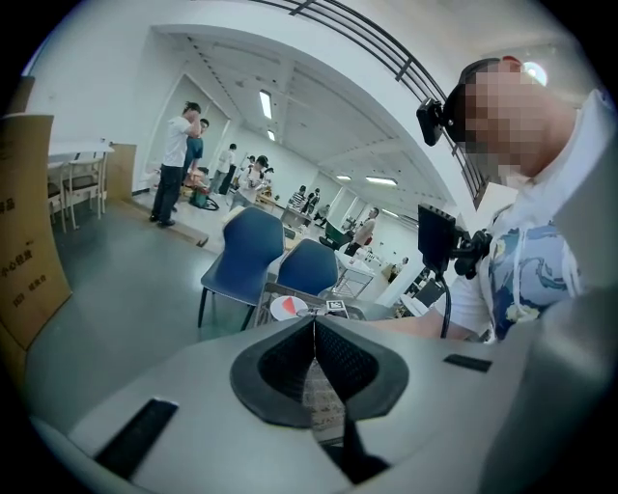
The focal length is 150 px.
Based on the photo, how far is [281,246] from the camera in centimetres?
107.9

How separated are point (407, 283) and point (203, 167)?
703.6cm

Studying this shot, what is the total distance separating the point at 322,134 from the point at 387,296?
422.5 centimetres

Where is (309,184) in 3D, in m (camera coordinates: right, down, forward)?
(0.003, -2.405, 5.429)

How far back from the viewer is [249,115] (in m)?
3.883

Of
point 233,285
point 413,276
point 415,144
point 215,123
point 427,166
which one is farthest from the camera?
point 215,123

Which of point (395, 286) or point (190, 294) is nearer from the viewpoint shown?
point (190, 294)

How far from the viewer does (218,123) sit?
3.657m

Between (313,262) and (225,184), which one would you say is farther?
(225,184)

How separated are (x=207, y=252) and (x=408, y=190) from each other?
4737mm

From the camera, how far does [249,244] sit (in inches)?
40.56

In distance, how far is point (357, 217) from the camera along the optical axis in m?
5.642

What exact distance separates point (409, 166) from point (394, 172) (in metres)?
0.627

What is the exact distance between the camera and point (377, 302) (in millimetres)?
2807

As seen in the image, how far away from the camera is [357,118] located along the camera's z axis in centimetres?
192.6

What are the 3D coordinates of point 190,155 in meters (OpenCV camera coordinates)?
(-2.079, -1.590, 1.885)

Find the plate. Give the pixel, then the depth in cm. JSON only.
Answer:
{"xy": [289, 309], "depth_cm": 57.6}

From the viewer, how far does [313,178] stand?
537.9cm
